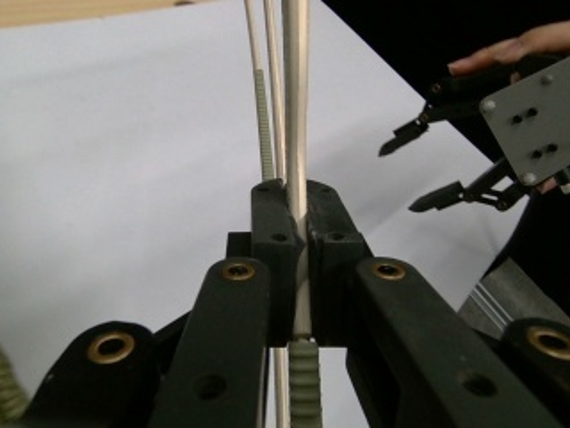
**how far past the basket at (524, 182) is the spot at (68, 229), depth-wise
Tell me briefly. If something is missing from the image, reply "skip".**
skip

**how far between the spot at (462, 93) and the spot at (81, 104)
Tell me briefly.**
That's roughly 32.8 centimeters.

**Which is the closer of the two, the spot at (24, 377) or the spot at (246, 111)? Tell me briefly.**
The spot at (24, 377), I think.

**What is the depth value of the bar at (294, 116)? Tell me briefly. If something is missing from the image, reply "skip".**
9.1 centimeters.

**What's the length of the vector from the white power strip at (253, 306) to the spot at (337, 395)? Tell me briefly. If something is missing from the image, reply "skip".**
skip

